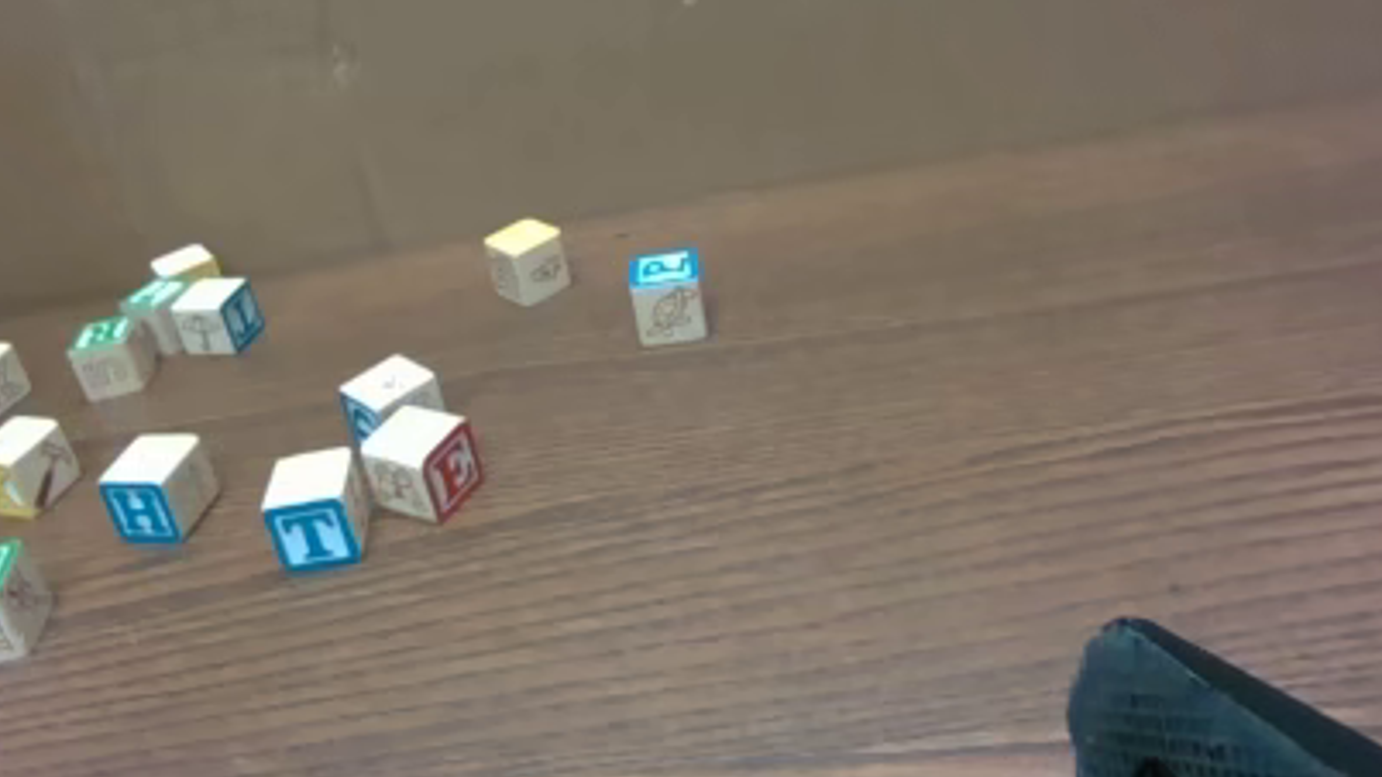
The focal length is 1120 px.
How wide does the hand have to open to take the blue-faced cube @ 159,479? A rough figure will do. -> 2 inches
